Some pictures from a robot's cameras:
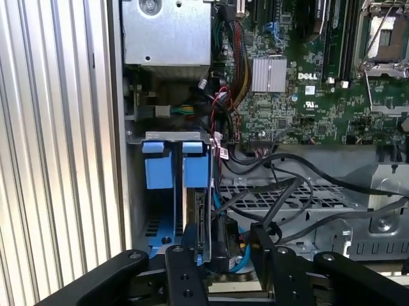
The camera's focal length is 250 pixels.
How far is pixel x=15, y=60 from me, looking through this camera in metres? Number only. 0.322
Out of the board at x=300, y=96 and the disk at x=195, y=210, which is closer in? disk
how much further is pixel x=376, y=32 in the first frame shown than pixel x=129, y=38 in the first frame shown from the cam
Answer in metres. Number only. 0.145
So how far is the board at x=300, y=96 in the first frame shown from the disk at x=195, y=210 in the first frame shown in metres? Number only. 0.222
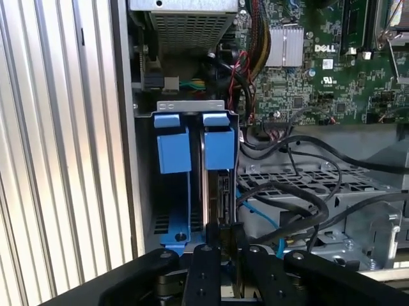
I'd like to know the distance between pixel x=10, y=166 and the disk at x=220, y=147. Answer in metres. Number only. 0.277
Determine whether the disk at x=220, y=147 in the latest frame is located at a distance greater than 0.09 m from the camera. yes
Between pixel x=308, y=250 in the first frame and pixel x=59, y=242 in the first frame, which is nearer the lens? pixel x=308, y=250 in the first frame
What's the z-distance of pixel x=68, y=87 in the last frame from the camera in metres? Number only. 0.295
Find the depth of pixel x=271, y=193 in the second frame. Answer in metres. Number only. 0.259
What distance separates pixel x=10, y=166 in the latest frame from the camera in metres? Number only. 0.302
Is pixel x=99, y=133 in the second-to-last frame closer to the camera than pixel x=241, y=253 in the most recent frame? no
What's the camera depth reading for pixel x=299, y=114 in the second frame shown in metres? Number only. 0.314
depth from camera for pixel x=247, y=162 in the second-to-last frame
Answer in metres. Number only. 0.347
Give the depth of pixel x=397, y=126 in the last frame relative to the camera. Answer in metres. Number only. 0.347
